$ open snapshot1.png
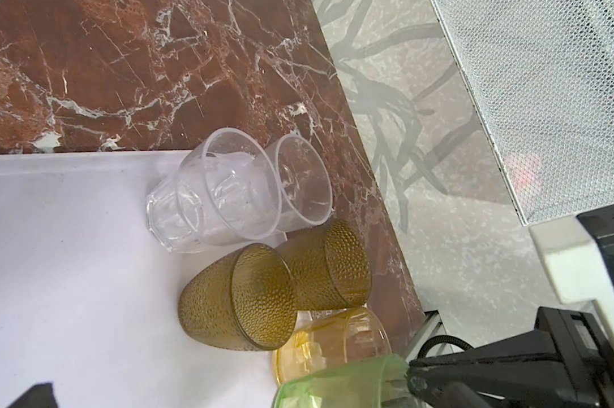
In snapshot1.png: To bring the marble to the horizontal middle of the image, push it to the right.
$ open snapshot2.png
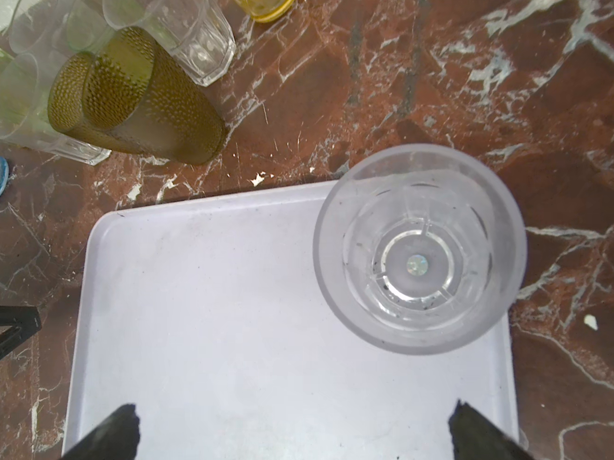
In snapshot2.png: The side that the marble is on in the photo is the right.
